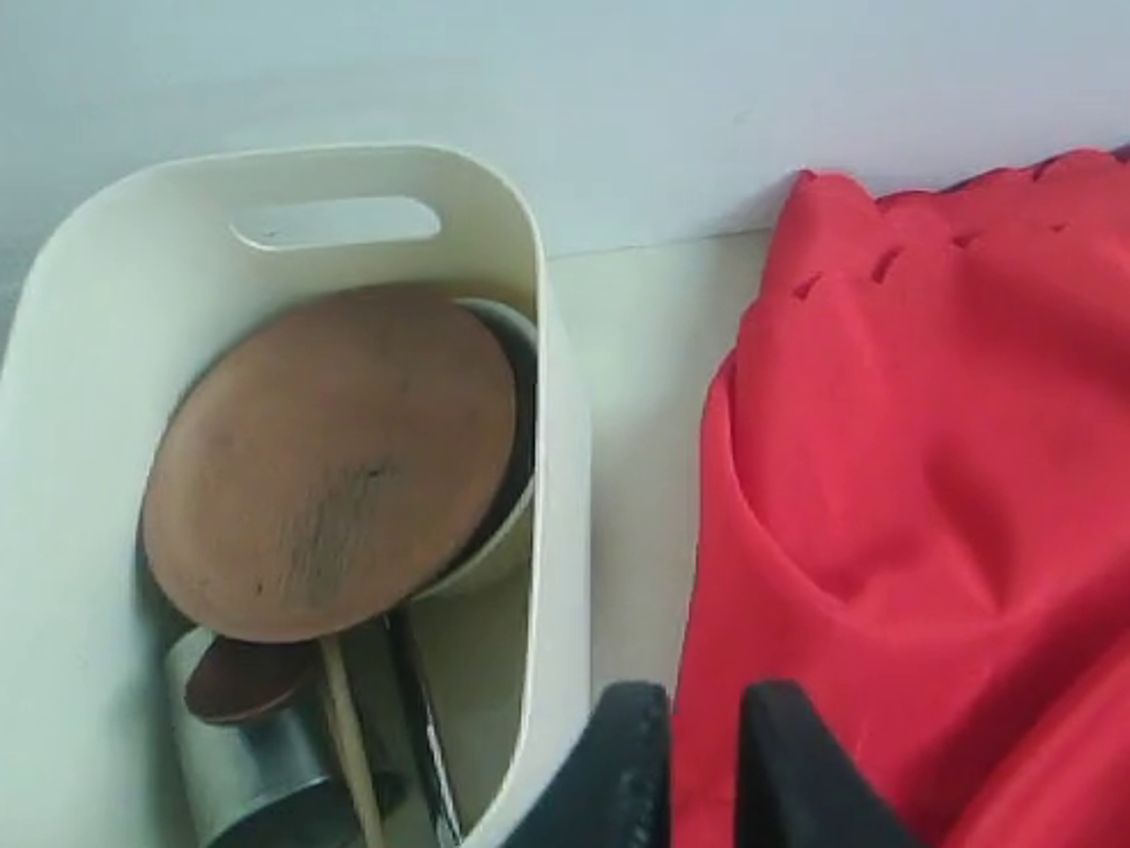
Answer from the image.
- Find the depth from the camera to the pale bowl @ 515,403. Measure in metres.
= 0.426
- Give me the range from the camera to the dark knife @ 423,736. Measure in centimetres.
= 42.2
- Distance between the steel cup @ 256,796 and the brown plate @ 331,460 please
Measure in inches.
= 4.8
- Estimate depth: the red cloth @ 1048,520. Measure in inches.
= 16.5
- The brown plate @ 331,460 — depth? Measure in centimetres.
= 43.0
